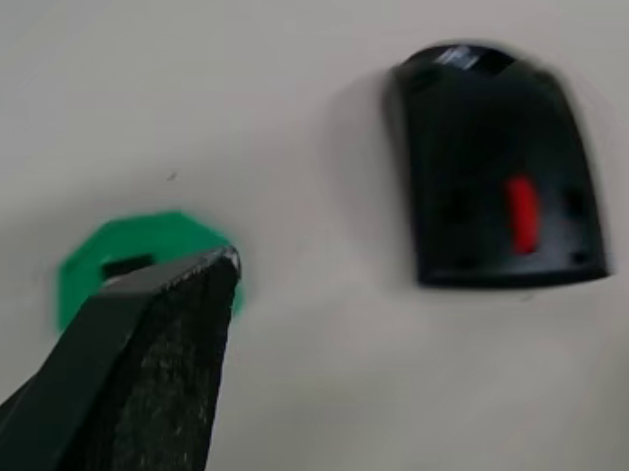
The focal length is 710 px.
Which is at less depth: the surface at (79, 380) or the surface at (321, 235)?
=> the surface at (79, 380)
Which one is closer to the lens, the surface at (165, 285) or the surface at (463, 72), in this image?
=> the surface at (165, 285)
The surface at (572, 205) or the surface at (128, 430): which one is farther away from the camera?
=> the surface at (572, 205)
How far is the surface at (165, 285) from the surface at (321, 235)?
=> 14 centimetres
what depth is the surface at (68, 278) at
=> 19 centimetres
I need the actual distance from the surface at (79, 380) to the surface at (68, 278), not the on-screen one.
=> 13 centimetres
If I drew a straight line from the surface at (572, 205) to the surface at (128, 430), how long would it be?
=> 16 centimetres
